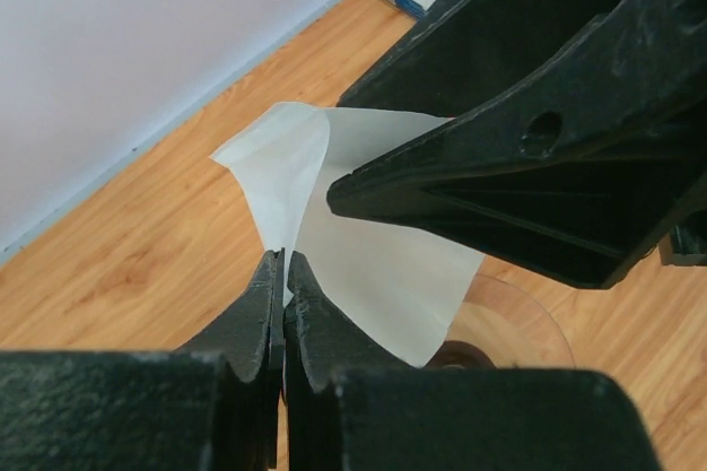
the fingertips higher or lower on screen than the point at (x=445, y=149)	Lower
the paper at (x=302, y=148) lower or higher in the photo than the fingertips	Higher
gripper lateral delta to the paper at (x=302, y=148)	Right: 0.5 centimetres
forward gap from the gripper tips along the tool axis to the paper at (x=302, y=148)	2.2 centimetres
